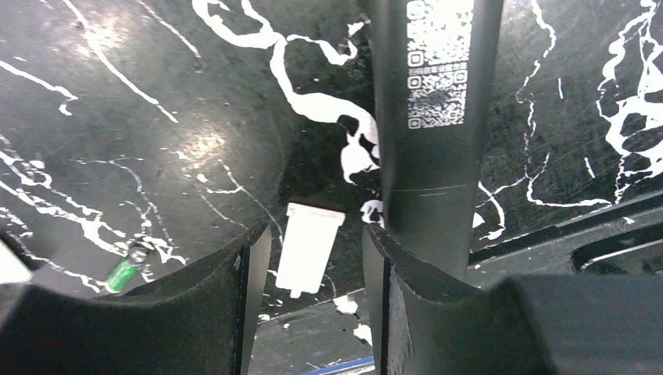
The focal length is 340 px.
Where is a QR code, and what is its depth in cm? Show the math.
Pixel: (438, 17)
Edge pixels: (407, 33), (471, 33)
Apparent span = 471 - 407 = 64 px
Actual span ~ 1.9 cm
Depth = focal length * actual span / apparent span = 340 * 1.9 / 64 = 10.1 cm
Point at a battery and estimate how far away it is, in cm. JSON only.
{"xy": [130, 266], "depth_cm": 17.7}
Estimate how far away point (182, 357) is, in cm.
6.3
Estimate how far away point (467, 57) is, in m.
0.105
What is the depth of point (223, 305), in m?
0.085
